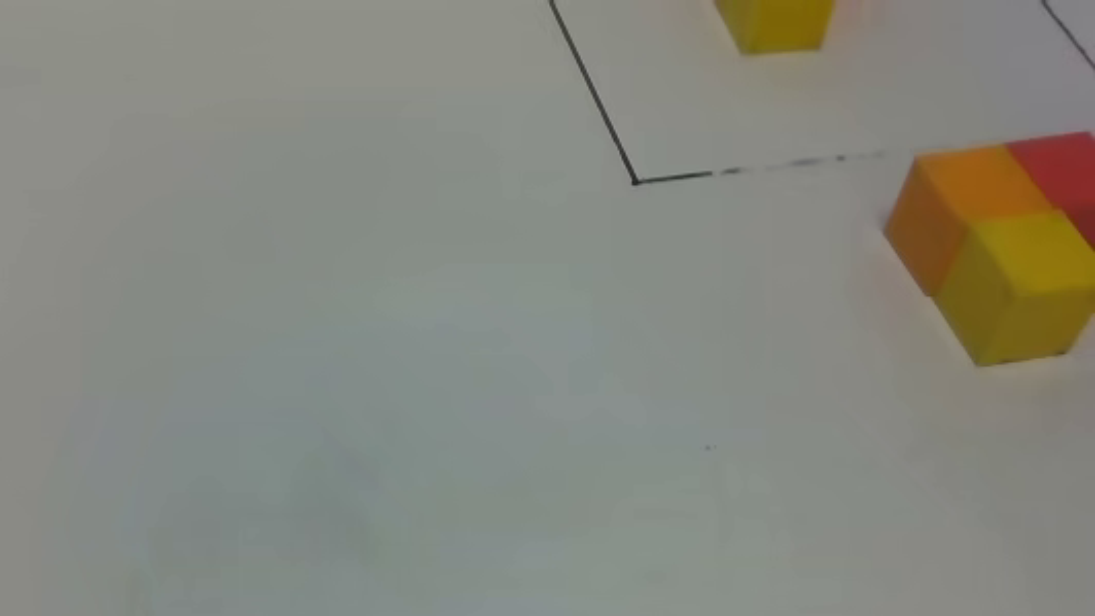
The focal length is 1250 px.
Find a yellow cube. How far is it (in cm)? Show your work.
Position in the image: (1015, 297)
Endpoints: (1006, 217), (1026, 360)
Apparent size = √((1026 - 1006)² + (360 - 217)²) = 144 px
Actual size ≈ 5.3 cm
Distance = focal length × actual size / apparent size = 1250 × 5.3 / 144 = 46.0 cm
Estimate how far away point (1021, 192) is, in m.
0.469
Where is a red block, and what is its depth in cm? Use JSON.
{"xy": [1061, 163], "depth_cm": 47.7}
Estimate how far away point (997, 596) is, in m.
0.409
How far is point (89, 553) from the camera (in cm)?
42.0
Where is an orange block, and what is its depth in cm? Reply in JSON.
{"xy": [956, 190], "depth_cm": 47.0}
